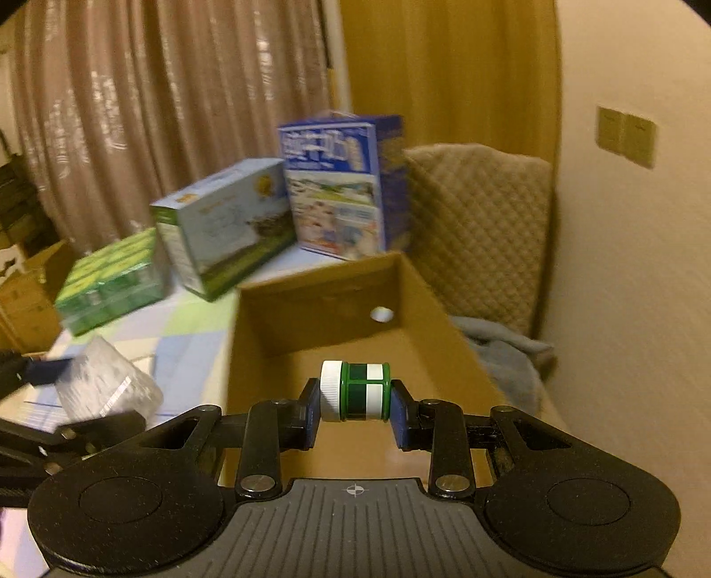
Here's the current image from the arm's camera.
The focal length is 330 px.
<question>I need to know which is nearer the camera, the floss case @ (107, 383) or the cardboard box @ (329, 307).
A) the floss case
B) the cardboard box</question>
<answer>A)</answer>
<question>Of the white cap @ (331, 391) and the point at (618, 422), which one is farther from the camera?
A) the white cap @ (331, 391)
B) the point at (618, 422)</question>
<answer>B)</answer>
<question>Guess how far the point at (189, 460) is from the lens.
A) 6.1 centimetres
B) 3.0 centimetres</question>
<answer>A)</answer>
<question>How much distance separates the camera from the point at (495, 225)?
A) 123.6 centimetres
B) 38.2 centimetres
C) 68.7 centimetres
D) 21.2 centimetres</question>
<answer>C)</answer>
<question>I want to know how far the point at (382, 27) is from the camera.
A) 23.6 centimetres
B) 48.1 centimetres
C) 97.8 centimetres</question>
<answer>B)</answer>
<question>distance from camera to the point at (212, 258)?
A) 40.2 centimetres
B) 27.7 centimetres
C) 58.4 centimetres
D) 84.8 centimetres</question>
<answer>C)</answer>
